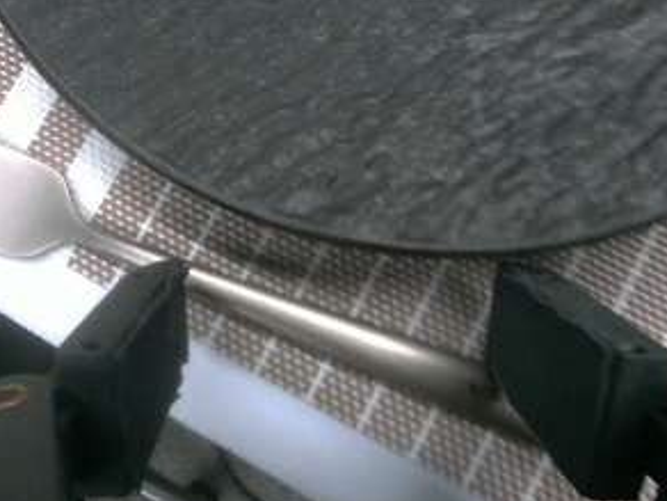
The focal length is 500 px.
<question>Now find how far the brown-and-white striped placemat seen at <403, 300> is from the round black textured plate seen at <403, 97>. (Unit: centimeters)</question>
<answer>4.5</answer>
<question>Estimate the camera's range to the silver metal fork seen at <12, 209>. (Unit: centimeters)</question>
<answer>11.0</answer>
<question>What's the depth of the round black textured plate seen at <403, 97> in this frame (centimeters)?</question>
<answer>10.5</answer>
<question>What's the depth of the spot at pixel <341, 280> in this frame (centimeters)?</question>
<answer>11.5</answer>
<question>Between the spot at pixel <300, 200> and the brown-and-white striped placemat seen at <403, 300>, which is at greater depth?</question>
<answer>brown-and-white striped placemat seen at <403, 300></answer>
